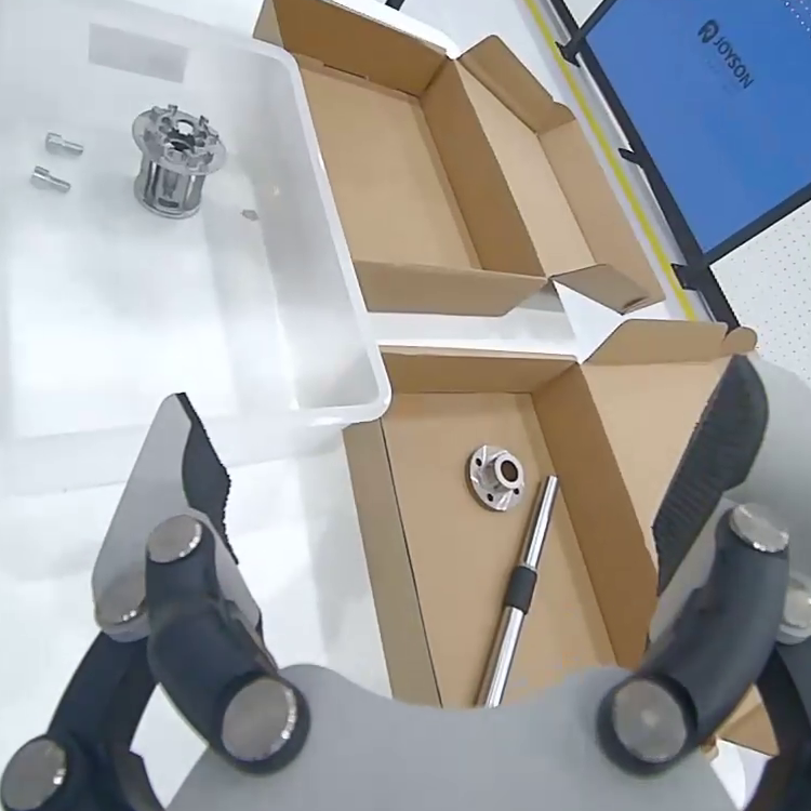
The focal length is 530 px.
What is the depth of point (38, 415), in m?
0.276
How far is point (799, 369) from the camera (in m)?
1.964
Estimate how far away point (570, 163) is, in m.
0.727
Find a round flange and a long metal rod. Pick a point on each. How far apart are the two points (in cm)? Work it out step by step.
Round flange: at (495, 473), depth ≈ 41.3 cm
Long metal rod: at (523, 576), depth ≈ 37.8 cm
Difference in the image plane ≈ 6.8 cm
Depth difference = 41.3 − 37.8 = 3.5 cm
Straight-line distance = √(difference in the image plane² + depth difference²) = √(6.8² + 3.5²) = 7.6 cm
